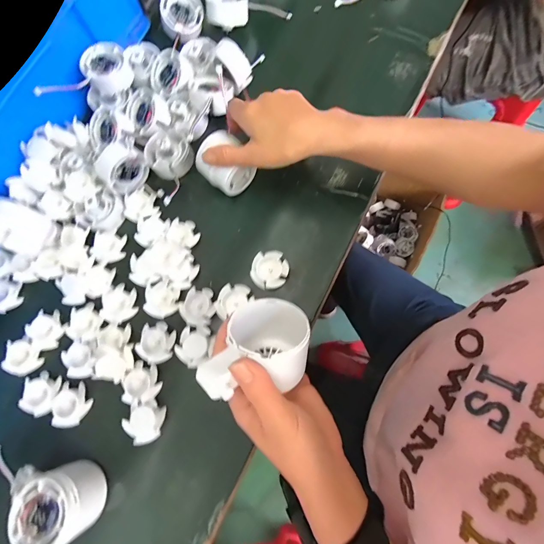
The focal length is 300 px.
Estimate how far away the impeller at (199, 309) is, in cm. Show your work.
Opposite edges: (194, 287), (194, 326)
Physical size ≈ 4.3 cm
Apparent size = 326 - 287 = 39 px
Depth = focal length · physical size / apparent size = 300 · 4.3 / 39 = 33.1 cm
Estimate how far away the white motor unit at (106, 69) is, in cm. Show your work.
Opposite edges: (94, 43), (118, 93)
Physical size ≈ 6.9 cm
Apparent size = √((118 - 94)² + (93 - 43)²) = 55 px
Depth = focal length · physical size / apparent size = 300 · 6.9 / 55 = 37.6 cm
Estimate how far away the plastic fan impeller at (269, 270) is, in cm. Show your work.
Opposite edges: (250, 270), (289, 270)
Physical size ≈ 4.4 cm
Apparent size = 289 - 250 = 39 px
Depth = focal length · physical size / apparent size = 300 · 4.4 / 39 = 33.8 cm
